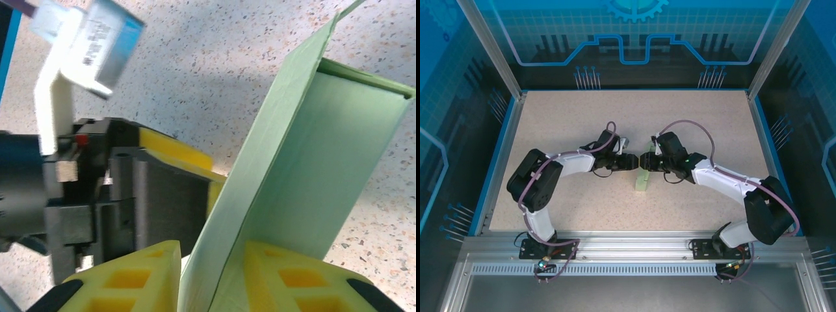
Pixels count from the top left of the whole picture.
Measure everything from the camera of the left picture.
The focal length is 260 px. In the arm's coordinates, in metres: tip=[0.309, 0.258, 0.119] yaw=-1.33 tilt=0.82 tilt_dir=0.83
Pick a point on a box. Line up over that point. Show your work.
Box: pixel (338, 149)
Going straight down, the gripper lands at: (212, 252)
Error right in the image ≈ 0.044 m
Error up in the image ≈ 0.036 m
Image right, in the arm's axes = (cos(yaw), sin(yaw)) = (cos(-1.33), sin(-1.33)) = (0.238, -0.971)
Image up, in the arm's axes = (-sin(yaw), cos(yaw)) = (0.971, 0.238)
Move = error right · image right + error up · image up = 0.044 · (0.238, -0.971) + 0.036 · (0.971, 0.238) = (0.045, -0.034) m
New position = tip + move = (0.309, 0.258) + (0.045, -0.034) = (0.354, 0.224) m
Distance to move = √(0.045² + (-0.034)²) = 0.056 m
Lined up to begin with (within 0.02 m)? 0.056 ≥ 0.02, so no
